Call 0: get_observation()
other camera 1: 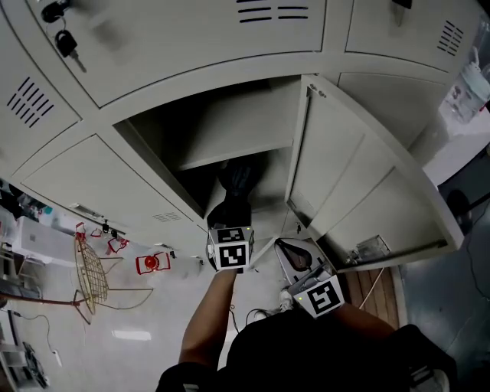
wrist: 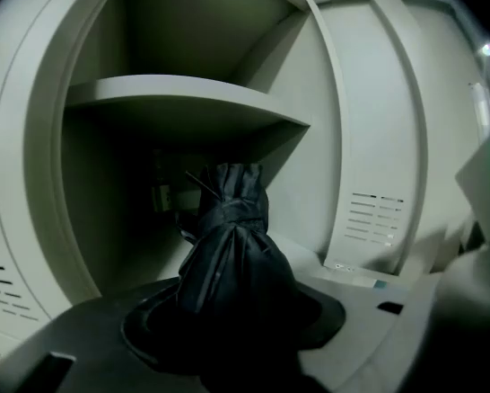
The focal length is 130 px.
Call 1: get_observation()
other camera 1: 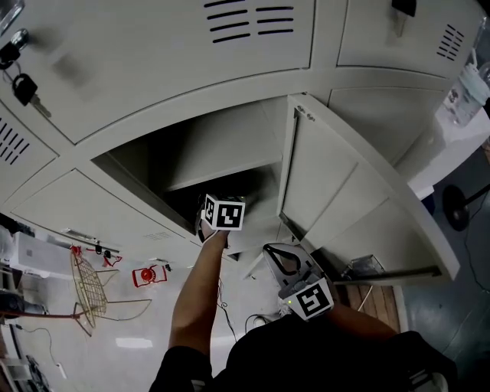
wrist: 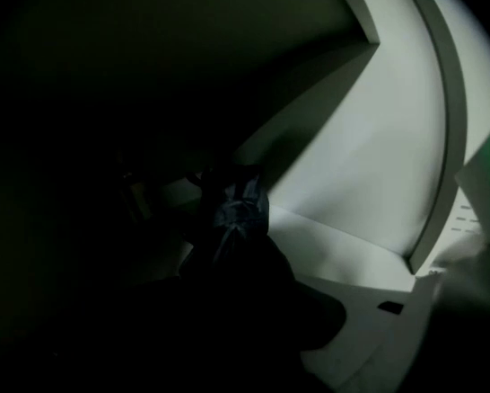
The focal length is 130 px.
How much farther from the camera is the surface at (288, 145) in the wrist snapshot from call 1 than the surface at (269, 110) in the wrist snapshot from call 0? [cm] 4.4cm.
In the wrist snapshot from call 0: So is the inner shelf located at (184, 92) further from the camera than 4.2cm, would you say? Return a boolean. True
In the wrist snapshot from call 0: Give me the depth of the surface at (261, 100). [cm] 12.4cm.
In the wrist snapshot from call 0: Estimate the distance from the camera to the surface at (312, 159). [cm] 18.4cm.
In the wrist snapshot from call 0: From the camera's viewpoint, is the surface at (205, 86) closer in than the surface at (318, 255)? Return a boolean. True
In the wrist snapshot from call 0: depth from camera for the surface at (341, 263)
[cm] 16.4cm.
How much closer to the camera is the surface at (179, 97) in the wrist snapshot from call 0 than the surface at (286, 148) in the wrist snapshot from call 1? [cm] 9.0cm.
